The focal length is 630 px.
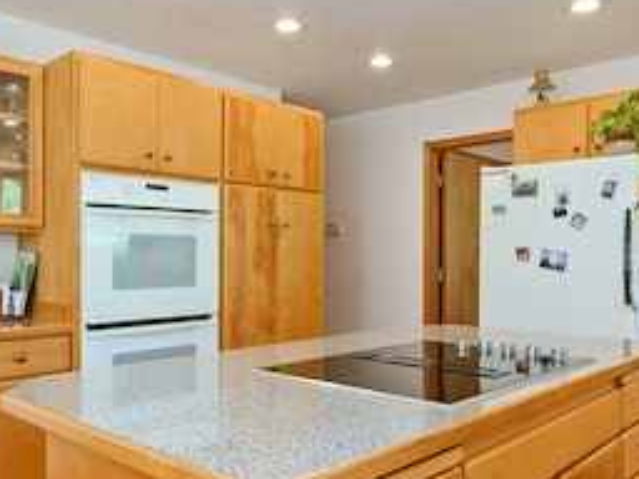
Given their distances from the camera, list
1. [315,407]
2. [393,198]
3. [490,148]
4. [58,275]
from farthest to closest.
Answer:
1. [490,148]
2. [393,198]
3. [58,275]
4. [315,407]

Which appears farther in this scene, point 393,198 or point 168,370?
point 393,198

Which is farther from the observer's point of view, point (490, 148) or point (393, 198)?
point (490, 148)

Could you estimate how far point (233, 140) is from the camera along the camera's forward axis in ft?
11.4

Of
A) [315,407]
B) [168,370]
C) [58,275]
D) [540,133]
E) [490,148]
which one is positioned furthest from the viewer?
[490,148]

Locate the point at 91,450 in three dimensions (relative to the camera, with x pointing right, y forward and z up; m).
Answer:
(-0.40, 1.10, -0.37)

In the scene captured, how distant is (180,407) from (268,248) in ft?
8.04

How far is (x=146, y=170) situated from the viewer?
3087 mm

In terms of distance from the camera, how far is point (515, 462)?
1236mm

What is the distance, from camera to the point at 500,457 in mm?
1196

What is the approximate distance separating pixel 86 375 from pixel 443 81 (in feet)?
11.2

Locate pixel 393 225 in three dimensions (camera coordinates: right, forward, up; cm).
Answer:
(59, 496, 10)

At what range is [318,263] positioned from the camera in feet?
12.8

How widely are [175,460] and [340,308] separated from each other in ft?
14.5

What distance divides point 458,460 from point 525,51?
3095mm

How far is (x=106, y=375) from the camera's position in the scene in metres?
1.51

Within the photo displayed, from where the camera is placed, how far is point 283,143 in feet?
12.3

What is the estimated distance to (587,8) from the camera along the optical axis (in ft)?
9.84

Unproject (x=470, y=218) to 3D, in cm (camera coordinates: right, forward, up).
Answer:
(128, 531, 17)

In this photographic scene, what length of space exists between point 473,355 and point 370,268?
11.1ft

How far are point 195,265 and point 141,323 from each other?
416mm

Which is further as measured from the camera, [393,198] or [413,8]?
[393,198]

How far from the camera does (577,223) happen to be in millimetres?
3128
